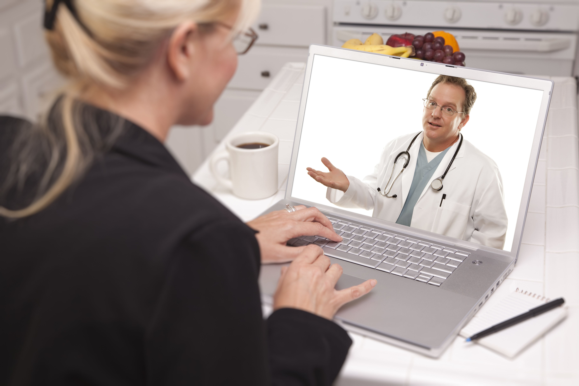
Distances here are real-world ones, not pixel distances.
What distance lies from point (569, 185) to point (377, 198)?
432 mm

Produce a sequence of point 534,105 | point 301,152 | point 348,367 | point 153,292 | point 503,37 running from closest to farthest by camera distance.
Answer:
1. point 153,292
2. point 348,367
3. point 534,105
4. point 301,152
5. point 503,37

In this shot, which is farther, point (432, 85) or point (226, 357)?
point (432, 85)

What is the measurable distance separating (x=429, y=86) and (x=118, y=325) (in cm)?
68

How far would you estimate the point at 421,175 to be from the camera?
0.89 m

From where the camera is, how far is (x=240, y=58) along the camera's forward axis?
2.50 metres

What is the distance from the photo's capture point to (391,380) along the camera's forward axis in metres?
0.64

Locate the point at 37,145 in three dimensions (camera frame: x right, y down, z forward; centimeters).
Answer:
(-24, -5, 50)

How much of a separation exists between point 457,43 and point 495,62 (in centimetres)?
81

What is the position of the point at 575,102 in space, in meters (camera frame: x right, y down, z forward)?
(0.79, -0.25, 1.44)

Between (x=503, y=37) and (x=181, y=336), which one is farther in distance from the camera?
(x=503, y=37)

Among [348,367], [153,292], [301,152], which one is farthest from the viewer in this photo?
[301,152]

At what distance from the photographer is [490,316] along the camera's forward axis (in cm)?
72

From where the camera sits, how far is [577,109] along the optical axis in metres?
1.79

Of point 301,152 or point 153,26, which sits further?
point 301,152

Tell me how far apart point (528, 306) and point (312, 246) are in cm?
32

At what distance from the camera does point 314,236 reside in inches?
36.0

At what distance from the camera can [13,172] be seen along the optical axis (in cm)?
50

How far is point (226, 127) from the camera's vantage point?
2.68 metres

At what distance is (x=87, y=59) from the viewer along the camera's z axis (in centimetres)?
48

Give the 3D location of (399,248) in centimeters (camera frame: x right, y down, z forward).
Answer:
(19, 9, 88)

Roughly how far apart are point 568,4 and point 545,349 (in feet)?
6.18

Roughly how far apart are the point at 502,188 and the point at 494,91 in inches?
6.3
